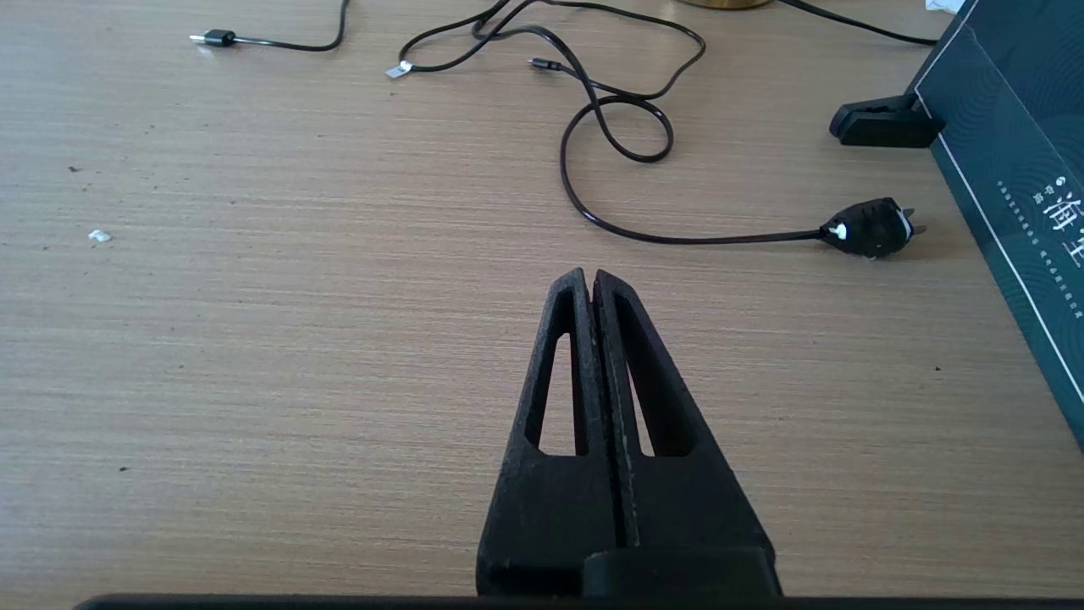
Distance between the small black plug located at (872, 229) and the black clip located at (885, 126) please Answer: Roughly 11.2 cm in a straight line.
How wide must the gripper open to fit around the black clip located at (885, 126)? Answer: Approximately 3.5 cm.
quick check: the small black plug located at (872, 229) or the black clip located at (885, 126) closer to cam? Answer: Looks like the small black plug.
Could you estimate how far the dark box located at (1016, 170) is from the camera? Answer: About 32.9 cm.
